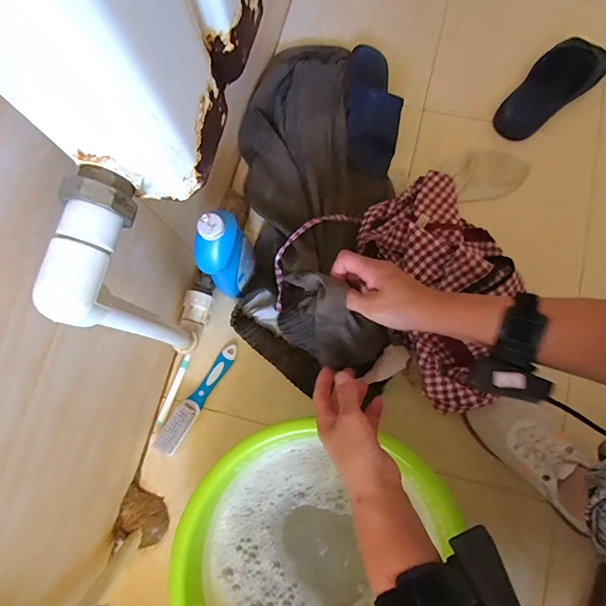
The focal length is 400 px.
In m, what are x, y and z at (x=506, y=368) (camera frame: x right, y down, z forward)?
(0.192, 0.062, 0.374)

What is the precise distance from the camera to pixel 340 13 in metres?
0.771

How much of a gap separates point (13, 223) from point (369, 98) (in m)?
0.539

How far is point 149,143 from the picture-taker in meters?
0.242

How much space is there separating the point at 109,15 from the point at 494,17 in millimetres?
832

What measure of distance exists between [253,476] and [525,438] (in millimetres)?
367

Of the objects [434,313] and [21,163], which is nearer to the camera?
[21,163]

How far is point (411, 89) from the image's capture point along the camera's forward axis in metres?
0.726

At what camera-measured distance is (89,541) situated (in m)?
0.514

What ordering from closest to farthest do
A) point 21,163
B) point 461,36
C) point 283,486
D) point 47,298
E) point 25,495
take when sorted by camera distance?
point 47,298 < point 21,163 < point 25,495 < point 283,486 < point 461,36

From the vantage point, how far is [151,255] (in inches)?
19.65

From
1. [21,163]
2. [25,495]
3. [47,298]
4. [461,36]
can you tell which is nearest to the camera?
[47,298]

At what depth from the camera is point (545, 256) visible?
698 mm

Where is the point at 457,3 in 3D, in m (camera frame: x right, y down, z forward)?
(0.292, -0.564, 0.758)

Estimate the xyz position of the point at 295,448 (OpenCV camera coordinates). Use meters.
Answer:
(-0.011, 0.201, 0.542)

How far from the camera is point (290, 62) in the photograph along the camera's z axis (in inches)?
28.11

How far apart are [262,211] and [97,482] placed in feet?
1.442

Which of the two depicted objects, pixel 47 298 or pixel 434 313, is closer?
pixel 47 298

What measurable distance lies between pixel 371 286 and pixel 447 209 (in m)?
0.274

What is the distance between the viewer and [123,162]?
25.2 cm

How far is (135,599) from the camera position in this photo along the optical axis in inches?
22.22

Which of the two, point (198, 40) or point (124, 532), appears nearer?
point (198, 40)

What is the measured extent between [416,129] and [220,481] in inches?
25.30
